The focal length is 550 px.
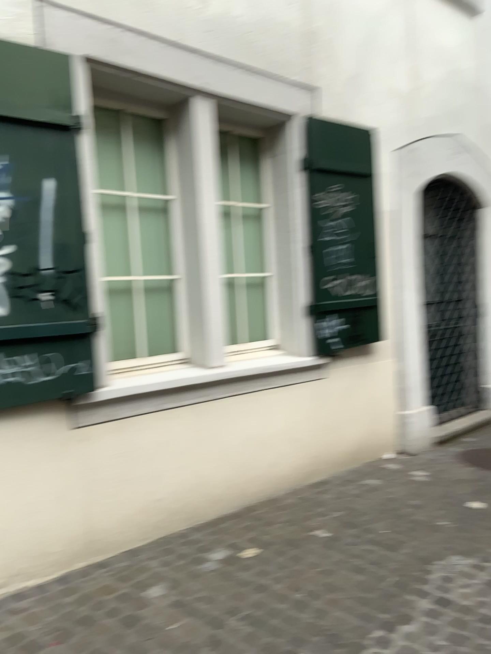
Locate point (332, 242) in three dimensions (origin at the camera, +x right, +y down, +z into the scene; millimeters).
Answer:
(634, -556, 3939)

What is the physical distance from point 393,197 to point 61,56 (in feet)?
9.31

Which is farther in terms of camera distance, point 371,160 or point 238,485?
point 371,160

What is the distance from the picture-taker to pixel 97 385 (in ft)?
9.17

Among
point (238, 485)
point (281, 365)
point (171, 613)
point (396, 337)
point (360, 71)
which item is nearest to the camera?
point (171, 613)

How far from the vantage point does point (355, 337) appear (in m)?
4.12

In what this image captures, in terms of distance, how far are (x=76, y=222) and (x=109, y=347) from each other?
898 mm

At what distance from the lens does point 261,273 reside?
13.3 ft

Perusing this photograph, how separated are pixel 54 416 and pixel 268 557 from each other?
1300mm

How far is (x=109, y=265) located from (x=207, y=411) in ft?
3.46

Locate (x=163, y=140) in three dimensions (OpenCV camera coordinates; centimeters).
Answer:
(-51, -113, 345)

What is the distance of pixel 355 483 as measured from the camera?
3.87 metres

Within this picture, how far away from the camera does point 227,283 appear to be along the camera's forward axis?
12.9 feet

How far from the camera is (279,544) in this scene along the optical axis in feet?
9.66

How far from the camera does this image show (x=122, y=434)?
2.93 metres

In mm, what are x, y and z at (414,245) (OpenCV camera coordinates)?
(1480, -651, 4766)

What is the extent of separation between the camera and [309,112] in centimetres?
385

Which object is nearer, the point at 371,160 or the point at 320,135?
the point at 320,135

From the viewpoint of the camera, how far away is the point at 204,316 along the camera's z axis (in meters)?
3.36

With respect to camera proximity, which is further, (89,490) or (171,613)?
(89,490)

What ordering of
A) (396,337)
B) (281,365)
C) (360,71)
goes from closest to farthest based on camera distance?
(281,365)
(360,71)
(396,337)

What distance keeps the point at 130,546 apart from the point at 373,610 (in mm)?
1302

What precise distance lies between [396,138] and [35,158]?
3.05 metres
